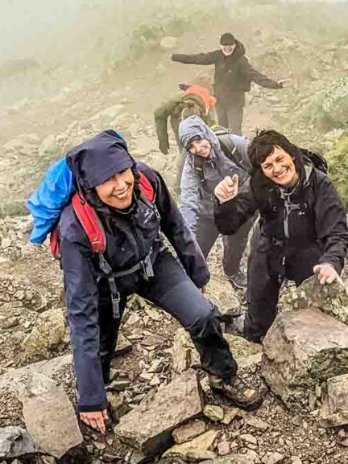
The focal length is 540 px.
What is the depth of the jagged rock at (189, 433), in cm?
429.7
